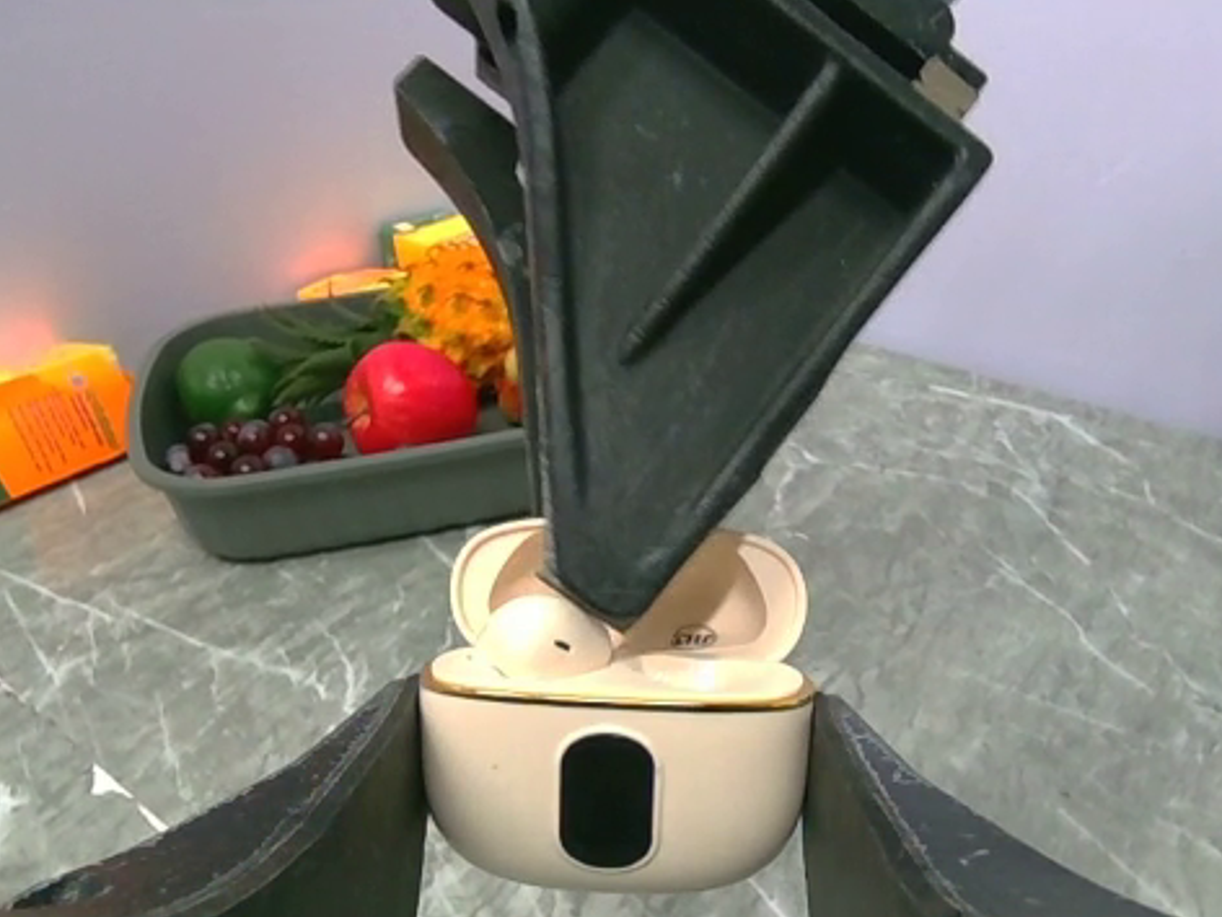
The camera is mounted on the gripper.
Set the gripper width for the beige earbud at (537, 638): how wide is it?
-> 0.011 metres
What's the overall length of the beige earbud at (537, 638)?
-> 0.017 metres
The beige earbud at (537, 638) is how far from the camera?
a) 0.088 metres
b) 0.135 metres
-> b
How far back from the lens is the beige charging case at (648, 770)?
a) 0.844 metres
b) 0.452 metres
c) 0.243 metres
d) 0.130 metres
-> d
